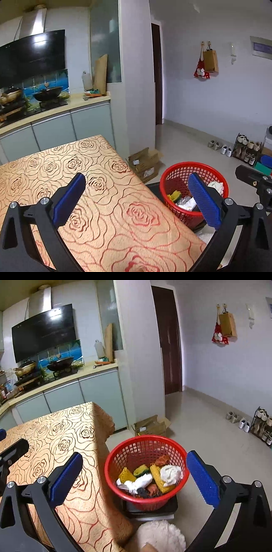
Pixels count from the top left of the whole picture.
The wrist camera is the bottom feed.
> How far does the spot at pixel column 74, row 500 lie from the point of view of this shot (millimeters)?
207 millimeters.
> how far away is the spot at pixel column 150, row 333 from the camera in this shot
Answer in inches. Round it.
34 inches.
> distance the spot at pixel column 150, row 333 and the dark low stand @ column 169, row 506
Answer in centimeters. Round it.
109 centimeters.
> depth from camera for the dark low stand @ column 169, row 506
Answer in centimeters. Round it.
33 centimeters.
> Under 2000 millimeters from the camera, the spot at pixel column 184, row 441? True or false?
True.
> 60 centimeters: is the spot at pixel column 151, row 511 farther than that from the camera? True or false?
False.
